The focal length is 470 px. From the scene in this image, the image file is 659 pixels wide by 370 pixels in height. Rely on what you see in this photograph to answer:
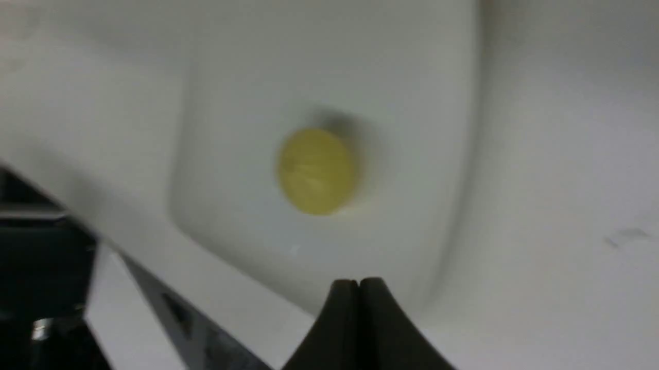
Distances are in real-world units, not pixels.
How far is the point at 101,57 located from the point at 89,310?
0.920 feet

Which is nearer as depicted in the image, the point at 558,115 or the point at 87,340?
the point at 558,115

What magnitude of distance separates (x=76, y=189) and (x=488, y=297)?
48.1 centimetres

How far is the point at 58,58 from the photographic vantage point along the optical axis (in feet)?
1.910

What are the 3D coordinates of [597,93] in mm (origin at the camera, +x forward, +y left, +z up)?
(237, -130, 51)

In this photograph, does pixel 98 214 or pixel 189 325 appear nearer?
pixel 189 325

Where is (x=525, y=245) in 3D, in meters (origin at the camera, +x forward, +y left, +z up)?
(0.255, -0.101, -0.028)

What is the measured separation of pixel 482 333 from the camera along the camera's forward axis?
0.873ft

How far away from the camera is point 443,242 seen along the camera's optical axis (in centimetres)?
27.9

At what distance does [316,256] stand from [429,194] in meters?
0.100

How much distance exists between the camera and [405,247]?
296mm

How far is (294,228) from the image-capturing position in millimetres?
351

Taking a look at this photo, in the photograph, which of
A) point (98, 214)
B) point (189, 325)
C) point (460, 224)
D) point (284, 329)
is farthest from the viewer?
point (98, 214)

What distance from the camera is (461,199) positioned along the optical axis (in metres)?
0.274

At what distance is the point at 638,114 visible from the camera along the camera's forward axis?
227 millimetres

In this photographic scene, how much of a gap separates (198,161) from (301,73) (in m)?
0.133

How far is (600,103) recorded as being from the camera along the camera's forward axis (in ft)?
0.775

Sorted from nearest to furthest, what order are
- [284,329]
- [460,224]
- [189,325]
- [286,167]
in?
[460,224] < [286,167] < [284,329] < [189,325]

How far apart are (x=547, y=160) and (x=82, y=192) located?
49.3 centimetres

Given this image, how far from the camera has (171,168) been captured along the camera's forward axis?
438 millimetres

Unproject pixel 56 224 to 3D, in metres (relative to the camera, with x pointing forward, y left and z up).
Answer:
(0.520, 0.313, -0.035)

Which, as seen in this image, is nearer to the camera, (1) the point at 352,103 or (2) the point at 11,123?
(1) the point at 352,103

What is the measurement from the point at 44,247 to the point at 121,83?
0.188 metres
